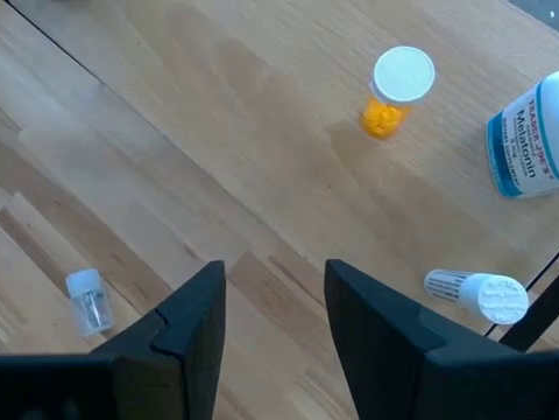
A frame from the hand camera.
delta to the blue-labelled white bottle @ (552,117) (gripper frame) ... 4.7 inches to the right, then 1.5 inches up, then 2.5 inches forward
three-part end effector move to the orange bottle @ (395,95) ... 2.3 inches to the right, then 1.8 inches up, then 3.2 inches forward
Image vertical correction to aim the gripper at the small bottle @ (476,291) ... Down
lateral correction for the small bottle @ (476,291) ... Right
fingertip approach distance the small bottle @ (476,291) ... 1.2 inches
